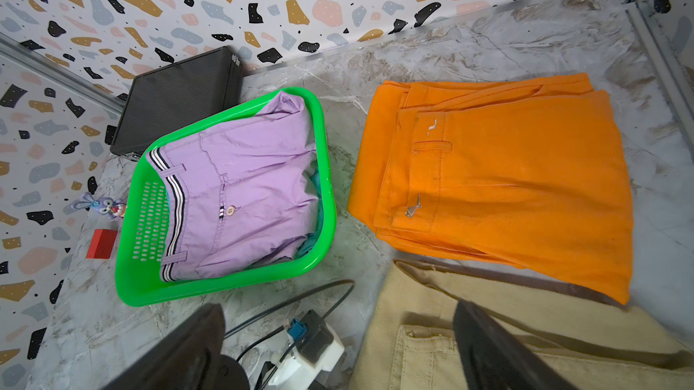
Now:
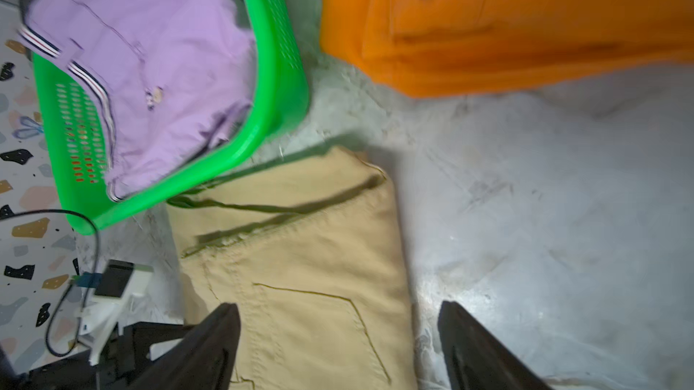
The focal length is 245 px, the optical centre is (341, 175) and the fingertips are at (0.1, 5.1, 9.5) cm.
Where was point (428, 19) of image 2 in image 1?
[408, 224]
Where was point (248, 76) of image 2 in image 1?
[307, 221]
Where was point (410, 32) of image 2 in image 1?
[401, 228]
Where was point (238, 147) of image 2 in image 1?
[307, 263]
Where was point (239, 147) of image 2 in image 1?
[308, 264]
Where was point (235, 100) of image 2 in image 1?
[300, 235]
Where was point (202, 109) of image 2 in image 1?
[276, 235]
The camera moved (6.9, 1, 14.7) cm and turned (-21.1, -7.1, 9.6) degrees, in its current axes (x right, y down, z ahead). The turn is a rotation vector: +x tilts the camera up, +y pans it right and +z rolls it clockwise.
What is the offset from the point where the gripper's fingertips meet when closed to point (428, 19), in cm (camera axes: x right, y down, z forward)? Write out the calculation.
In image 1: (408, 224)
Lens distortion: small, but non-square pixels can throw off triangulation
Depth ~ 13.0 cm
Right of the camera ~ 4.6 cm
Down from the camera ~ -7.8 cm
From the fingertips = (right, down, depth) - fingertips = (4.6, -7.8, 13.0) - (0.1, 5.1, 9.5) = (4.5, -12.9, 3.5) cm
Between the fingers? no
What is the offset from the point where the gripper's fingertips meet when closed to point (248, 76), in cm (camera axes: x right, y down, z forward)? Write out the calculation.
In image 1: (307, 221)
Lens distortion: small
Corrected for the turn = (307, 221) rotated by (21.1, 7.1, -9.6) degrees = (338, 132)
Parallax in x = 338 - 248 = 90 px
Pixels from centre = 338 - 341 = -3 px
Depth = (focal length * move right - pixels from centre * move ahead) / parallax = (245 * 6.9 - (-3) * 14.7) / 90 = (1690.5 - (-44.1)) / 90 = 1734.6 / 90 = 19.3 cm
Right of the camera ~ -7.3 cm
Down from the camera ~ -7.3 cm
From the fingertips = (right, down, depth) - fingertips = (-7.3, -7.3, 19.3) - (0.1, 5.1, 9.5) = (-7.4, -12.4, 9.8) cm
Between the fingers? no
